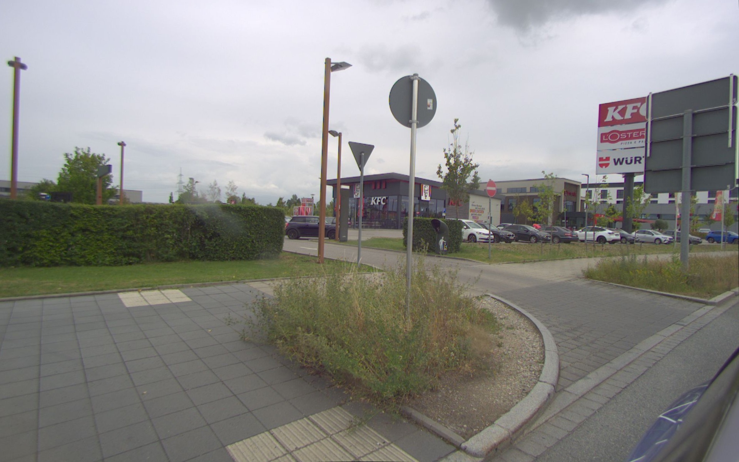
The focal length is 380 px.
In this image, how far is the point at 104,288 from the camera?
6.07m

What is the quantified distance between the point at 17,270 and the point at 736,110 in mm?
19493

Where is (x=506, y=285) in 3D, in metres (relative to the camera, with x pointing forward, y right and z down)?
(8.67, 3.23, 1.29)

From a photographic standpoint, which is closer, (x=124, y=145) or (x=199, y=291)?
(x=199, y=291)

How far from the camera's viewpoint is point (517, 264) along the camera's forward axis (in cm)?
1276

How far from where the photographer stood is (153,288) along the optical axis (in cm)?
644

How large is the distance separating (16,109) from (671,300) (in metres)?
18.4

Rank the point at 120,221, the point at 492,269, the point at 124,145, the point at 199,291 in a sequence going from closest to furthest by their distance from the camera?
1. the point at 199,291
2. the point at 120,221
3. the point at 492,269
4. the point at 124,145

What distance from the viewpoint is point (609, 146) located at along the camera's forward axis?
57.5 meters

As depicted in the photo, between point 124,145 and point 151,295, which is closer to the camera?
point 151,295

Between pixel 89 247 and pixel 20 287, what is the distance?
3029 mm

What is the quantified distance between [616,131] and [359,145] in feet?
200

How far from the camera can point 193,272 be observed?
8.11m

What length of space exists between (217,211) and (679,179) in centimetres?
1518

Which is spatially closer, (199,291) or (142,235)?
(199,291)

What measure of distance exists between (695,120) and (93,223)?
18021mm

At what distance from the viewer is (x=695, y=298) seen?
793 cm

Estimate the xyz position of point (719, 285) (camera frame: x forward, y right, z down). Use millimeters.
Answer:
(9499, 8814, 1397)

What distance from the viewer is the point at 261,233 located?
1104 cm

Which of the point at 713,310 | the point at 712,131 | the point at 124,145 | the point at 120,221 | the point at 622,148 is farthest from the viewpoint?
the point at 622,148

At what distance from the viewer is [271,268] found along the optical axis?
360 inches

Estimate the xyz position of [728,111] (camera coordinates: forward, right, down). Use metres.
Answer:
(12.15, 11.56, -3.52)

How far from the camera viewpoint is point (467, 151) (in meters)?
17.5
